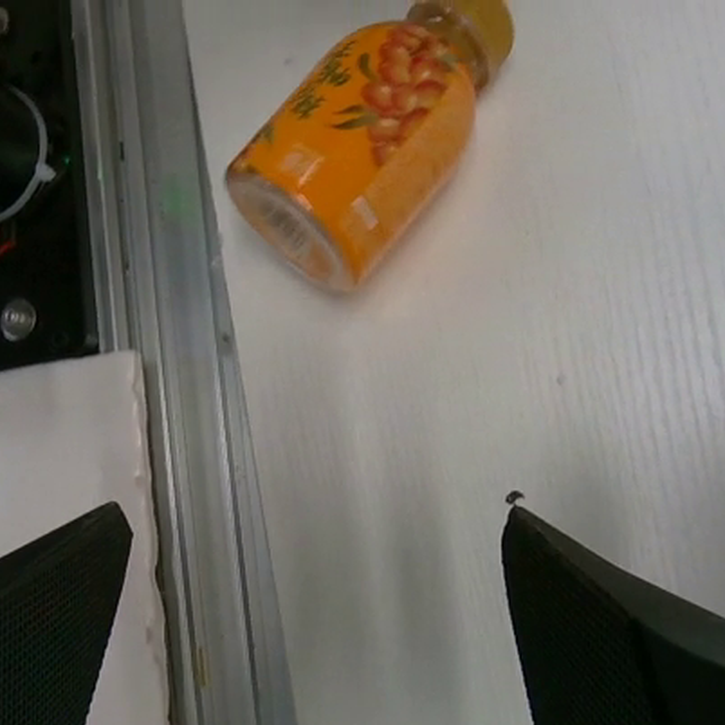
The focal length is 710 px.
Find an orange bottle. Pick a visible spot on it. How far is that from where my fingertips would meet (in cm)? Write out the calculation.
Where the fingertips would meet: pixel (313, 522), depth ≈ 14.9 cm
Orange bottle: pixel (365, 143), depth ≈ 24.0 cm
Forward = object depth − fingertip depth = 24.0 − 14.9 = 9.1 cm
Right of the fingertips ≈ 1.4 cm
Down from the fingertips ≈ -11.9 cm
Total distance = √(forward² + right² + down²) = √(9.1² + 1.4² + (-11.9)²) = 15.0 cm
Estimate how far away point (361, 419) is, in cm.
29.7
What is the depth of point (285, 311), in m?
0.309
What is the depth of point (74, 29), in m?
0.346
